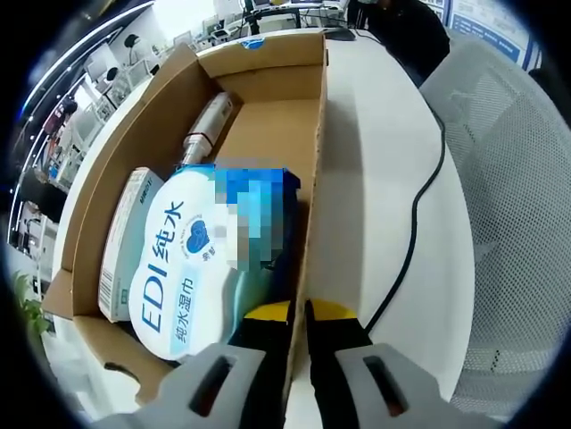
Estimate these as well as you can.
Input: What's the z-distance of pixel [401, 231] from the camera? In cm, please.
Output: ~12.8 centimetres
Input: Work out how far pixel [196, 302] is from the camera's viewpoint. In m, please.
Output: ~0.070 metres
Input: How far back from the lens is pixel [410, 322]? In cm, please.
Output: ~10.2 centimetres
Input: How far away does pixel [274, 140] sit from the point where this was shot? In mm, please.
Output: ~174 millimetres
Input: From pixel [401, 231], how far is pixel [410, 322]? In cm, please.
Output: ~7.0 centimetres
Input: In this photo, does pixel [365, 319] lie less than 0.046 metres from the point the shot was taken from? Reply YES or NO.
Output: NO
